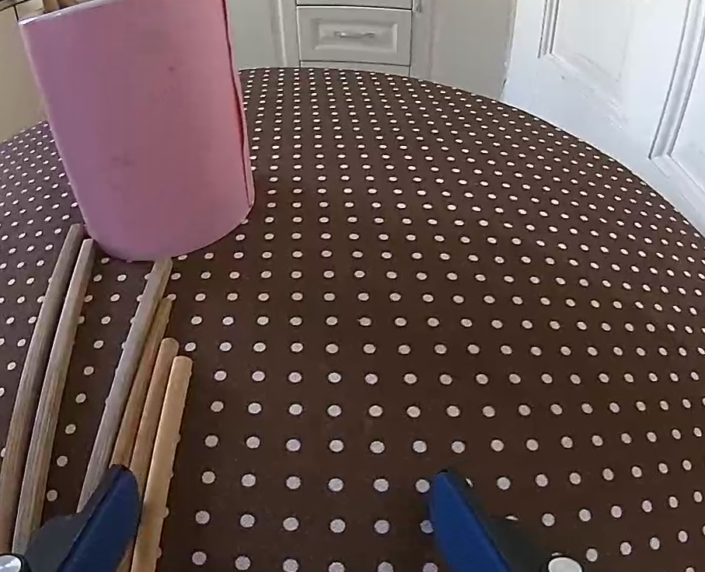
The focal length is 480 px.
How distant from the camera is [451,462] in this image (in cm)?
12.2

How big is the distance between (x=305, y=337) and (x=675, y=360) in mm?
140

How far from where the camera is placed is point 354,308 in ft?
0.533

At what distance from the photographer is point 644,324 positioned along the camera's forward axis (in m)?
0.164

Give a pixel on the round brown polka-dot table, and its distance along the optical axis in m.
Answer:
(479, 309), 0.165 m

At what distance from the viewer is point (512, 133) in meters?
0.276

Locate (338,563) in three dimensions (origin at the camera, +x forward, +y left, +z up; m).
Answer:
(0.101, 0.002, -0.066)

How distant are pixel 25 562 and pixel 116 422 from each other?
0.065 meters

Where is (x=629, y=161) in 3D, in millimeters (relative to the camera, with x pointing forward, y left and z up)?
(424, -288, 135)

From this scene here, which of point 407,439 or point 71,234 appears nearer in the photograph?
point 407,439

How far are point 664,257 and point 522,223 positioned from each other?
7.7cm

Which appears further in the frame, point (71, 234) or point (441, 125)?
point (441, 125)

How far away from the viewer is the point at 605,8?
16.62 inches

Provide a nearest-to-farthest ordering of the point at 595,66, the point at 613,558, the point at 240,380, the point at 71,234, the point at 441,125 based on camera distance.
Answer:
1. the point at 613,558
2. the point at 240,380
3. the point at 71,234
4. the point at 441,125
5. the point at 595,66

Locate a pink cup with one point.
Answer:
(148, 123)

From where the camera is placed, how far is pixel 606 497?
0.114m

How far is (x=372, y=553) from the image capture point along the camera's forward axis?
103mm

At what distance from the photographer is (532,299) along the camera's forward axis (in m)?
0.170
